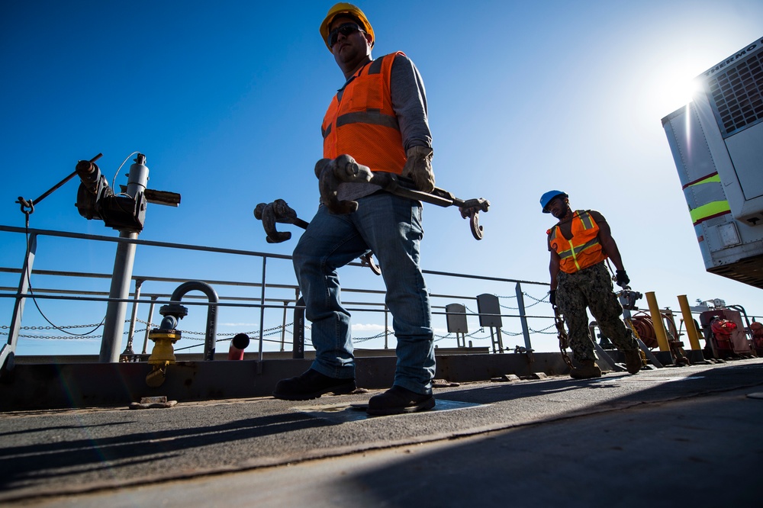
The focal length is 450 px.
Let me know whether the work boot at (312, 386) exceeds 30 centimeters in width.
No.
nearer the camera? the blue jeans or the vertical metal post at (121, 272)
The blue jeans.
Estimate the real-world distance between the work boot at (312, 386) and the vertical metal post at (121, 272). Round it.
~335 centimeters.
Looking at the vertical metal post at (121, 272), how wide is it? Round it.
~18 centimeters.
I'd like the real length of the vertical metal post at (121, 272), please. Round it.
~201 centimeters.
